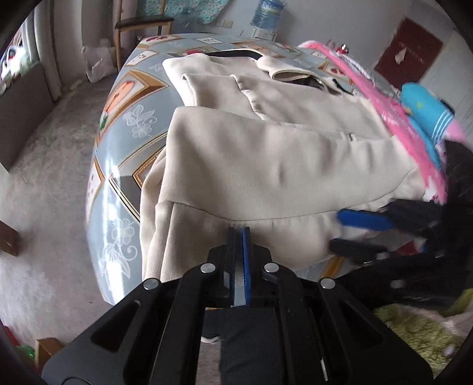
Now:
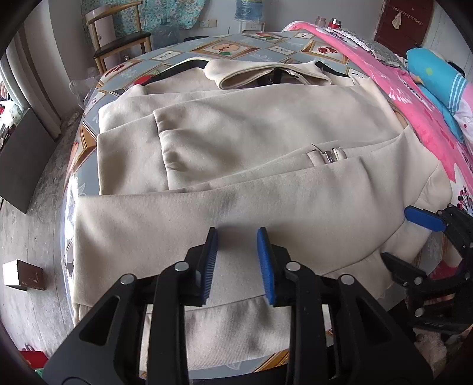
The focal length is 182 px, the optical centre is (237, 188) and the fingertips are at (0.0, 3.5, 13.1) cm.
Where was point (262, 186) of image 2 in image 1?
[324, 139]
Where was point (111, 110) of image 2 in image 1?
[182, 63]
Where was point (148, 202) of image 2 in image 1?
[260, 123]
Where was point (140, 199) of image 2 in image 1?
[251, 120]
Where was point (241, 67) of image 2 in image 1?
[288, 68]
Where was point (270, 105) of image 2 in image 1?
[307, 99]
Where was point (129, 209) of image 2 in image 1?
[244, 125]
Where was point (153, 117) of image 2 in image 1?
[233, 78]
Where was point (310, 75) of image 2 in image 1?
[330, 87]
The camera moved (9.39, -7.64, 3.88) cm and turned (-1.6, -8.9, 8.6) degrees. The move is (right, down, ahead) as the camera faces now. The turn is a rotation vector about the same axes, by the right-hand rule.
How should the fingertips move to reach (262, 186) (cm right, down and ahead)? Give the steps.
In image 1: (324, 139)
Lens distortion: too large to triangulate
Estimated depth ≈ 12.7 cm
Right of the camera = (x − centre x) × depth ÷ focal length = (262 − 237) × 12.7 ÷ 182 = 1.7 cm
Down from the camera = (y − centre y) × depth ÷ focal length = (186 − 188) × 12.7 ÷ 182 = -0.1 cm
Offset = (right, down, depth) − fingertips = (1.7, -0.1, 12.7) − (0.0, 3.5, 13.1) = (1.7, -3.6, -0.4) cm
Between the fingers? no
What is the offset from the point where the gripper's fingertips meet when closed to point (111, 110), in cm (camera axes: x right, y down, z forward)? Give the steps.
In image 1: (182, 63)
Lens distortion: too large to triangulate
Estimated depth ≈ 18.6 cm
Right of the camera ≈ -17.0 cm
Down from the camera ≈ -10.5 cm
Offset = (right, down, depth) − fingertips = (-17.0, -10.5, 18.6) − (0.0, 3.5, 13.1) = (-17.0, -14.0, 5.5) cm
Between the fingers? no
